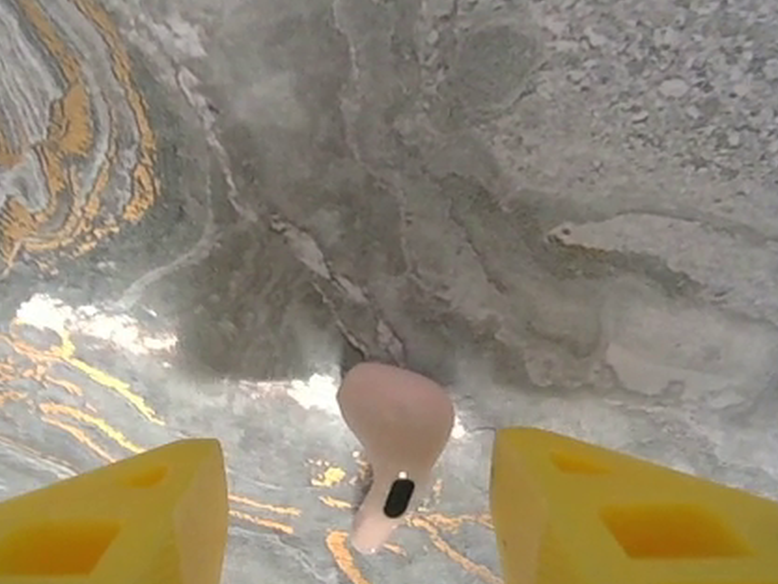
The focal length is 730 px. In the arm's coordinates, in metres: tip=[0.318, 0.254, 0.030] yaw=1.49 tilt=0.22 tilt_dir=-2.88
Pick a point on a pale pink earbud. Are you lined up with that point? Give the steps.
Pale pink earbud: pixel (398, 413)
Where the gripper would land: (362, 420)
Error right in the picture ≈ 0.006 m
Error up in the picture ≈ 0.001 m
Picture right, in the arm's axes = (cos(yaw), sin(yaw)) = (cos(1.49), sin(1.49)) = (0.081, 0.997)
Picture up, in the arm's axes = (-sin(yaw), cos(yaw)) = (-0.997, 0.081)
Move = error right × picture right + error up × picture up = 0.006 × (0.081, 0.997) + 0.001 × (-0.997, 0.081) = (-0.001, 0.006) m
Target = tip + move = (0.318, 0.254) + (-0.001, 0.006) = (0.317, 0.260) m
Length of the move = √((-0.001)² + 0.006²) = 0.006 m
Lined up (within 0.02 m)? 0.006 < 0.02, so yes
